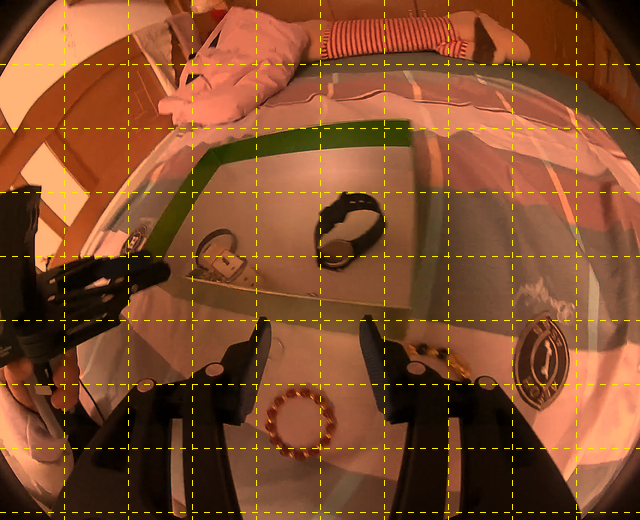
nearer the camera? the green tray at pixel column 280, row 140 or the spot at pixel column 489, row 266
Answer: the spot at pixel column 489, row 266
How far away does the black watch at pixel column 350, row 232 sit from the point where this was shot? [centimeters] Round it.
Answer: about 25 cm
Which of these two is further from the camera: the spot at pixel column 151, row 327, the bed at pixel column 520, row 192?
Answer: the spot at pixel column 151, row 327
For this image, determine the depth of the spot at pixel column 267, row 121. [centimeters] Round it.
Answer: about 47 cm
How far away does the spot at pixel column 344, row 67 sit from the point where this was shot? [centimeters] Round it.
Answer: about 59 cm
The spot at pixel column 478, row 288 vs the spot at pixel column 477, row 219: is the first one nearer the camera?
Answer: yes
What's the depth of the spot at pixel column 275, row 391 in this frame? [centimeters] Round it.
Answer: about 18 cm
